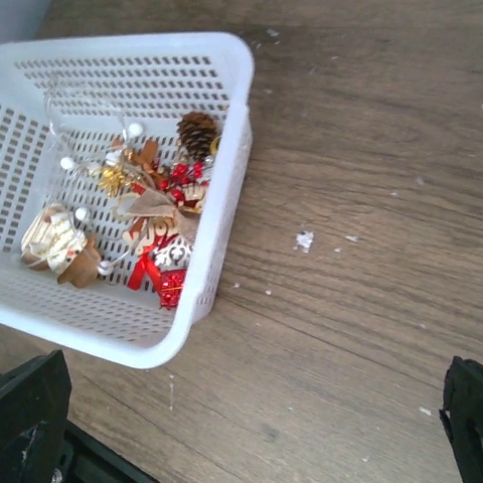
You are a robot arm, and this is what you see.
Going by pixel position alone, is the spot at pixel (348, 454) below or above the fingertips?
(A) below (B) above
A
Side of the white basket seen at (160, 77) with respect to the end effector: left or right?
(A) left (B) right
A
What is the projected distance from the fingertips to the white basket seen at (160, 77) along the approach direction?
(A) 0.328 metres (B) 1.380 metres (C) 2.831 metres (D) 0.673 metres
A
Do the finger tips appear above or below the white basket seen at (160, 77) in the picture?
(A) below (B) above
A
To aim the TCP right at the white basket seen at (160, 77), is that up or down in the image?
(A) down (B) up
B
